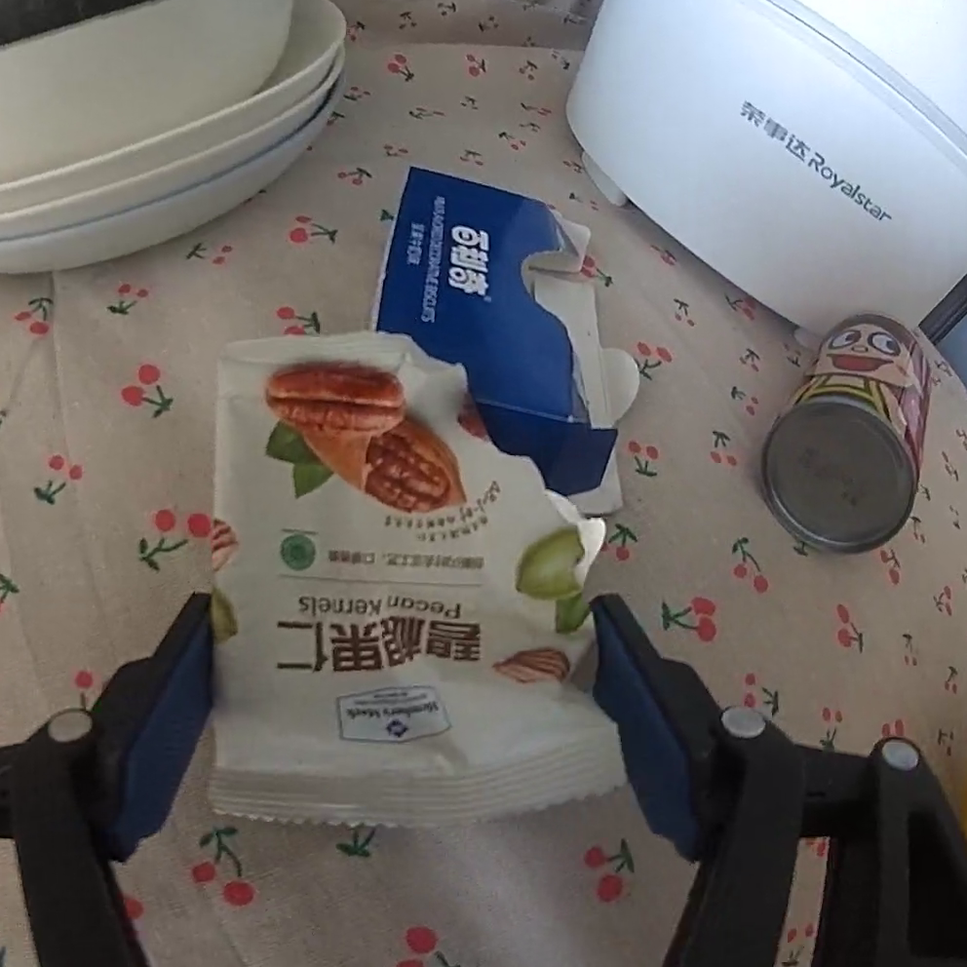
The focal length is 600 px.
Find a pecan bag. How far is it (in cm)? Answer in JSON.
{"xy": [405, 624], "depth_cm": 10.4}
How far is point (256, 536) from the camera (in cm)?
10.8
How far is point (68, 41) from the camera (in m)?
0.096
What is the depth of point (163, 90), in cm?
12.1
